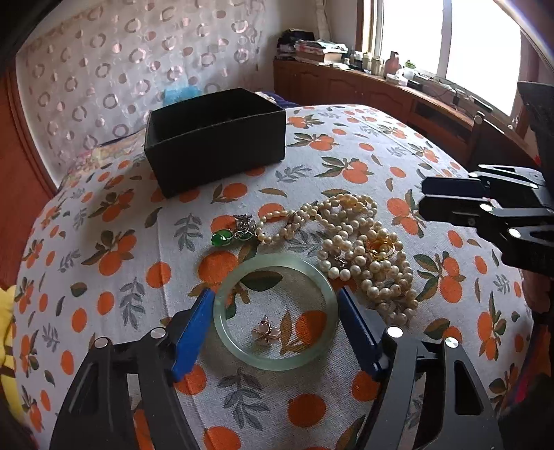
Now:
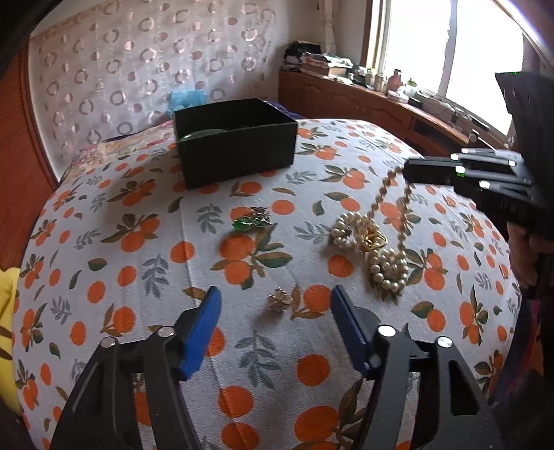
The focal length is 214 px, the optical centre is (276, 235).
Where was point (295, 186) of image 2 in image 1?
[286, 185]
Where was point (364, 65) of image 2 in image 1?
[359, 49]
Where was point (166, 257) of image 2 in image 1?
[142, 281]
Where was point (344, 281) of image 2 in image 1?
hidden
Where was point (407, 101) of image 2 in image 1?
[406, 84]
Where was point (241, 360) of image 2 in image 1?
[224, 400]
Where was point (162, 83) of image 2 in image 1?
[154, 82]
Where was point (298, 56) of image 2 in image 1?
[291, 44]
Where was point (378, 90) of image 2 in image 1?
[376, 74]
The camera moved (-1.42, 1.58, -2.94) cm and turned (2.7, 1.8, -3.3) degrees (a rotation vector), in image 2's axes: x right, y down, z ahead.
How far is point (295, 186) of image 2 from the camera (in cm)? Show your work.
Same point in image 1: (286, 185)
Lens distortion: small
Corrected for the turn = (286, 185) rotated by (-2.7, -1.8, 3.3) degrees = (282, 196)
Shift in x = 282 - 295 = -13 px
Pixels from centre = 282 - 276 = 6 px
Depth = (focal length · move right - pixels from centre · move ahead) / shift = (214 · (-1.42) - 6 · (-2.94)) / (-13) = (-303.88 - (-17.64)) / (-13) = -286.24 / (-13) = 22.0 cm
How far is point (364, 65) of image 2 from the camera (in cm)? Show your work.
Same point in image 1: (359, 49)
Lens distortion: too large to triangulate
Depth ≈ 133.6 cm
